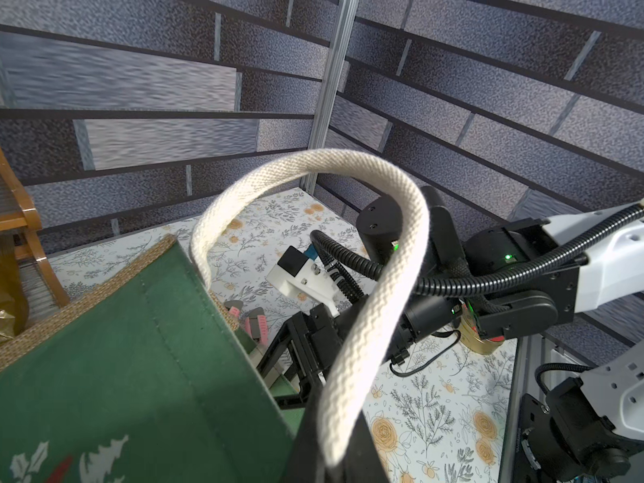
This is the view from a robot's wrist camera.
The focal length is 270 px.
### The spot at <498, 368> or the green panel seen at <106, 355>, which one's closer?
The green panel seen at <106, 355>

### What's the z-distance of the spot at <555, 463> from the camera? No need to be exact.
38 cm

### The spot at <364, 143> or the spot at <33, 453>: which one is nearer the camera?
The spot at <33, 453>

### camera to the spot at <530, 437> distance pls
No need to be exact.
42 cm

